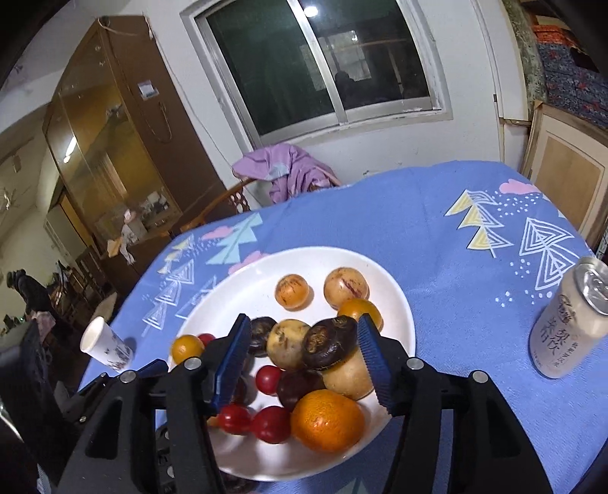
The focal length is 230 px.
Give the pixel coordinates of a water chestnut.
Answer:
(329, 344)

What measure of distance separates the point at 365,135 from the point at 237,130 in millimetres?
728

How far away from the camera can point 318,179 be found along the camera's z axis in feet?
2.515

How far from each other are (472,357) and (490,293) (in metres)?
0.074

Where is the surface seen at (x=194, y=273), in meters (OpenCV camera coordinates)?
(-0.212, 0.027, 0.414)

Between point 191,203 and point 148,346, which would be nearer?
point 148,346

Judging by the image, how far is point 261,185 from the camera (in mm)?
1315

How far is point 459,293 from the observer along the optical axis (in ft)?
0.657

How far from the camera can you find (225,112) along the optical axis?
107.5 cm

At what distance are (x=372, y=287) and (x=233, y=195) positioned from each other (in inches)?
40.01

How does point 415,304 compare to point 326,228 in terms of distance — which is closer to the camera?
point 415,304

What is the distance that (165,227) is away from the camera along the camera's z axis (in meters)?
1.015

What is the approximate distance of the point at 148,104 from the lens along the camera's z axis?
0.781m

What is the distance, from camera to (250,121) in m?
1.214

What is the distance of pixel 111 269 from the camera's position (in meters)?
1.300

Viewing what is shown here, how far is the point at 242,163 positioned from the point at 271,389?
1.037 meters

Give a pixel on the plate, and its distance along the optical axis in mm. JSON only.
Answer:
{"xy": [395, 296], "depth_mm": 193}

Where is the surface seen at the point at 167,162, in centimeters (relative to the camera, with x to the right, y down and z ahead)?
(-69.5, -48.6, 95.6)

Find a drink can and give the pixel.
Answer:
(566, 327)

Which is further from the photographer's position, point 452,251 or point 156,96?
point 156,96
